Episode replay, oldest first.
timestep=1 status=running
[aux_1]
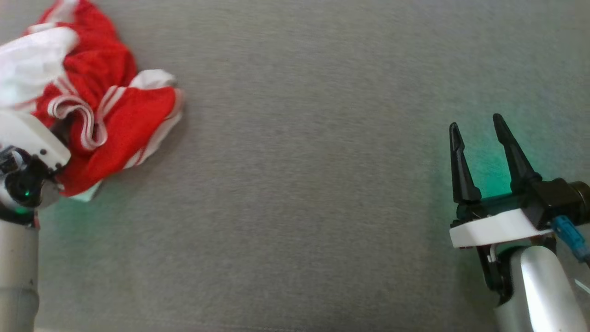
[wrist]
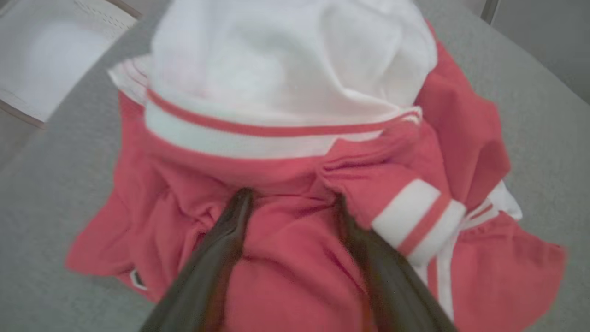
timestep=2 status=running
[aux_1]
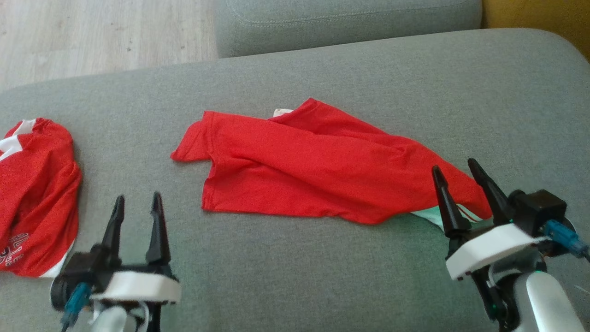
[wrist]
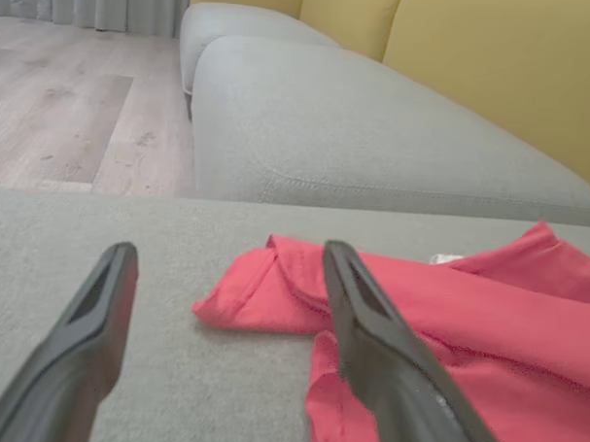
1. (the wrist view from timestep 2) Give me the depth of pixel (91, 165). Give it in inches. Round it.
49 inches.
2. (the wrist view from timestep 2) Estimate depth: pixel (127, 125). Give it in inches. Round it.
62 inches.
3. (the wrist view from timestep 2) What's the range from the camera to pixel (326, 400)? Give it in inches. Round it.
8 inches.
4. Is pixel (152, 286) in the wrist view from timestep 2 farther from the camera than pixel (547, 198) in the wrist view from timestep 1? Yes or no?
Yes.
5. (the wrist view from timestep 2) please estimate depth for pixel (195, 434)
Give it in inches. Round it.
7 inches.
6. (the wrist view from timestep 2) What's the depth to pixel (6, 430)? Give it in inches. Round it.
2 inches.
